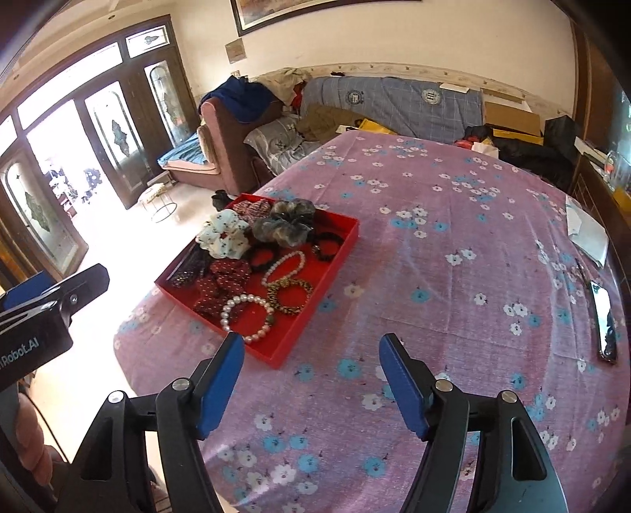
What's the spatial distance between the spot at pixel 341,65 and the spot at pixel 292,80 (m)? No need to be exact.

0.44 metres.

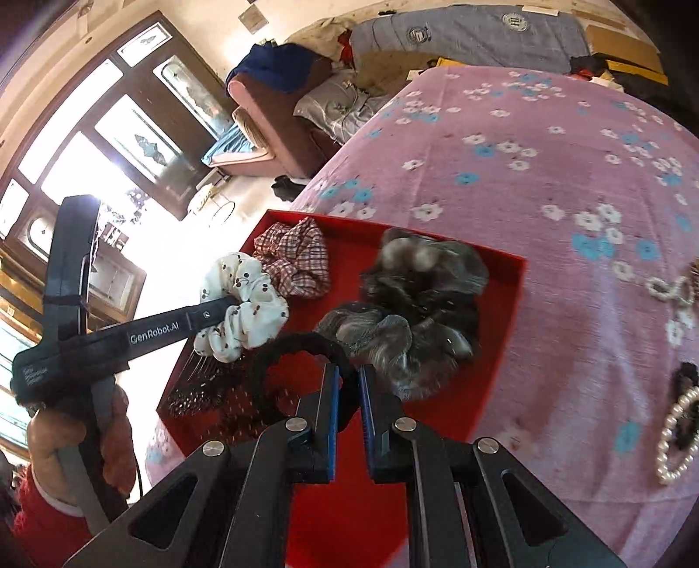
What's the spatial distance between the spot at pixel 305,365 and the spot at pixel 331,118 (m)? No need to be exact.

1.47 metres.

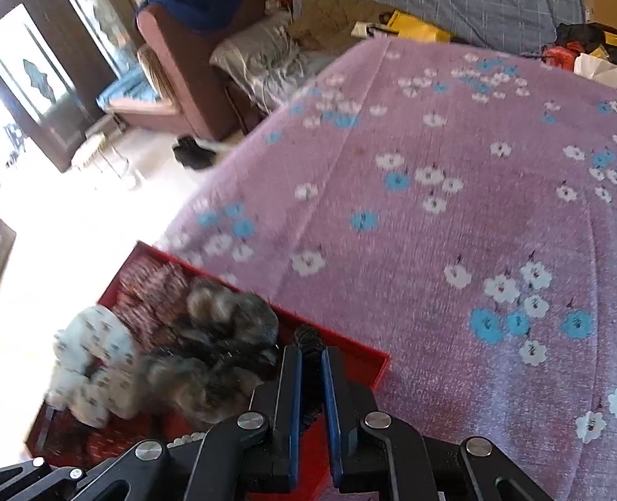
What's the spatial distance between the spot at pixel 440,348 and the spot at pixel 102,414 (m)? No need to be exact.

0.24 metres.

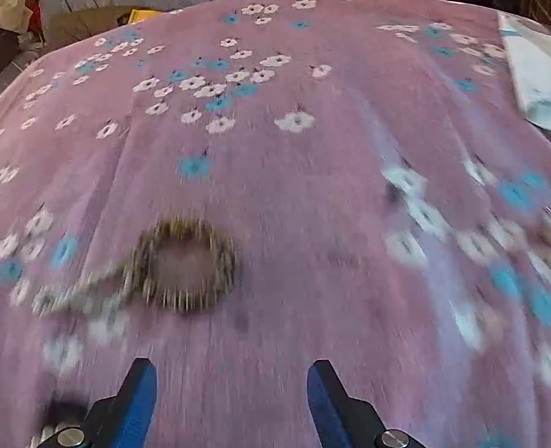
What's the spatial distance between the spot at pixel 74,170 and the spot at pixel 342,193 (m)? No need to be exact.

0.21 metres.

